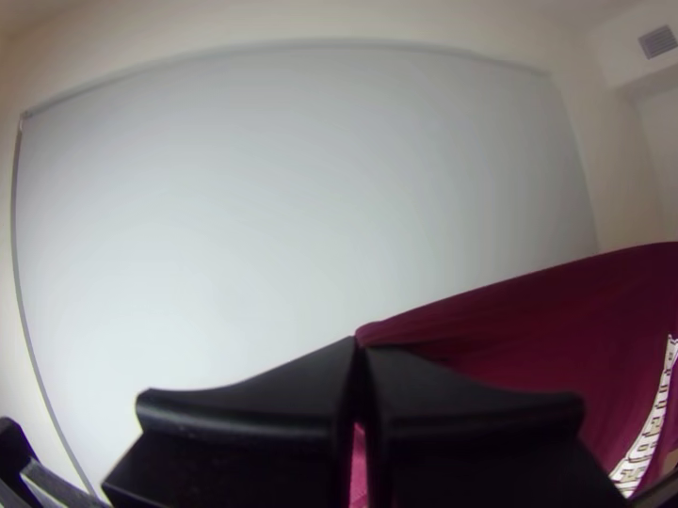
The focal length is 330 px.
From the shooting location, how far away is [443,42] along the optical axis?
75.1 centimetres

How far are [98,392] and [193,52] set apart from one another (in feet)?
2.856

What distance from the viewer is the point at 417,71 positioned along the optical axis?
2.472ft

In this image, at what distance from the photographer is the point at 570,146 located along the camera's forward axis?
2.746ft

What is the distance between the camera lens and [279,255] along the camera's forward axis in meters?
0.683

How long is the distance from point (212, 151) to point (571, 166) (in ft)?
3.442

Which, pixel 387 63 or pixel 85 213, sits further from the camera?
pixel 387 63

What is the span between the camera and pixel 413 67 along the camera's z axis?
2.467 feet

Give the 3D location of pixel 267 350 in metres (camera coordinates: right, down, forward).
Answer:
(-0.155, 0.207, 0.670)

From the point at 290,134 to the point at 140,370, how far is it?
641 millimetres

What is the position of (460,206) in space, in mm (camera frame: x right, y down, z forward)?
(299, -118, 756)

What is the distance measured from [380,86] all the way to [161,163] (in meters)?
0.558

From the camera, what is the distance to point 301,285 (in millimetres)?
688

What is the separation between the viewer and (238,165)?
2.211ft

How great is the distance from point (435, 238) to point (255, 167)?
441mm

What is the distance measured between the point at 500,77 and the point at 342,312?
829 millimetres

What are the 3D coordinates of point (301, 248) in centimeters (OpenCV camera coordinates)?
(-7.9, -1.1, 69.1)

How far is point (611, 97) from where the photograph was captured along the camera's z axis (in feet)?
2.328

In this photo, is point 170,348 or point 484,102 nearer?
point 170,348

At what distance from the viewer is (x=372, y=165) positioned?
2.372 feet

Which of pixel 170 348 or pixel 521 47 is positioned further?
pixel 521 47
